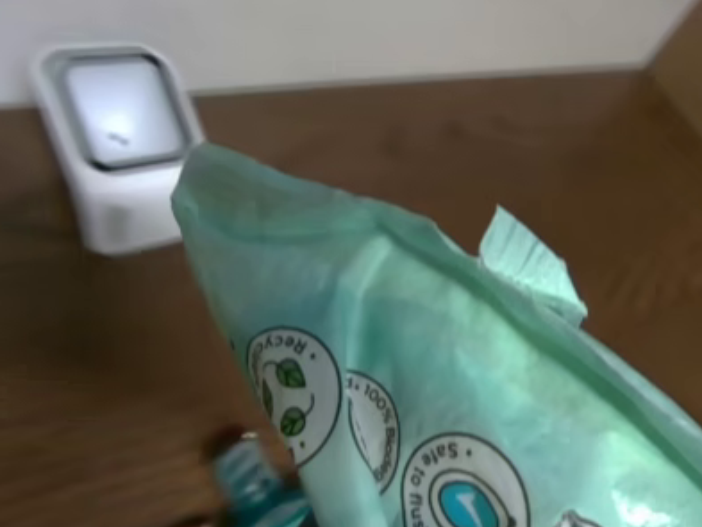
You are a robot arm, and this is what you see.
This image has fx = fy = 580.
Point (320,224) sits 88 millimeters from the camera.
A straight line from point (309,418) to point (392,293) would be 20 millimeters long.
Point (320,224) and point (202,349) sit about 350 millimeters from each other.
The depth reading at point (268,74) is 566 millimeters.
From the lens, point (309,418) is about 74 millimeters away.
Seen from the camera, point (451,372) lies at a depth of 73 millimeters.
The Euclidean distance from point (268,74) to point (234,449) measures 358 millimeters.
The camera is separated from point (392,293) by 80 millimeters.
